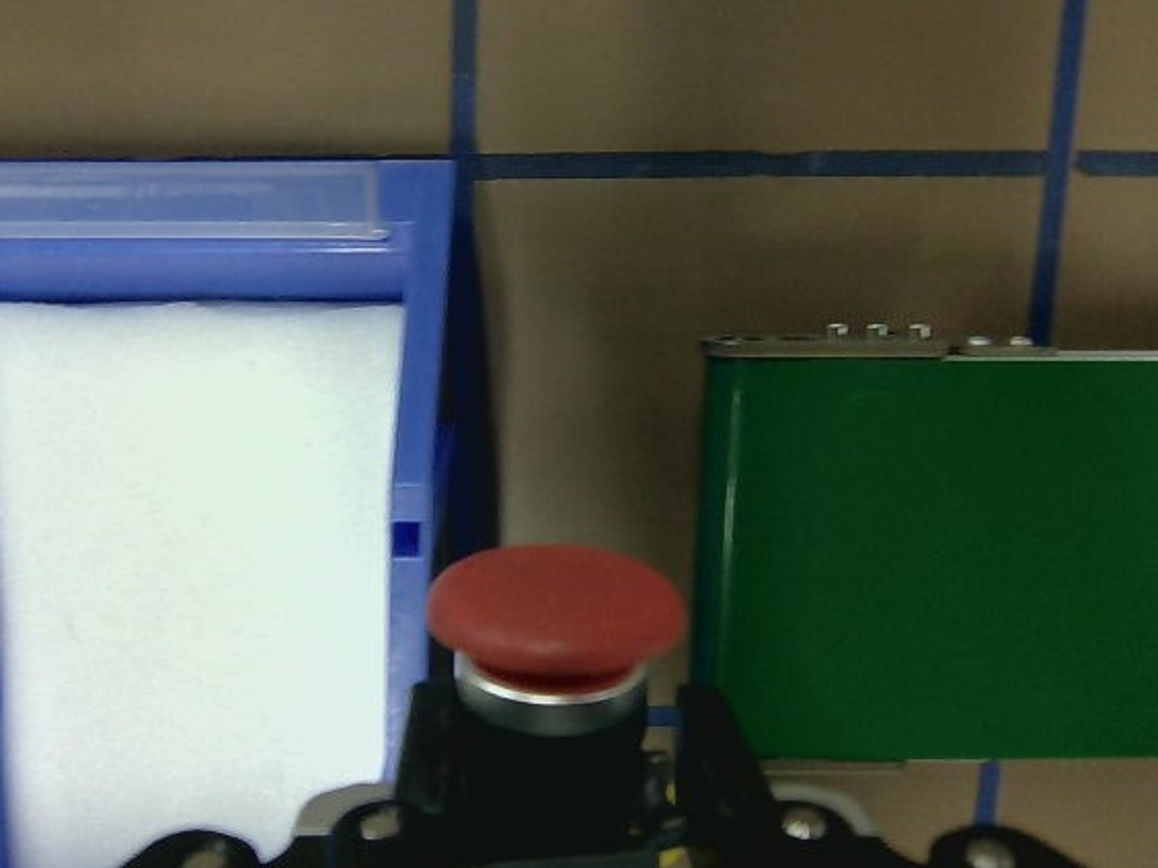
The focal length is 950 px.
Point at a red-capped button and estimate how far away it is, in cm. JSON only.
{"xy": [553, 618], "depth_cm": 13.5}
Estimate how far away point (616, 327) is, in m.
0.396
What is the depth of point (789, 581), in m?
0.343
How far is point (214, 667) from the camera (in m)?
0.381
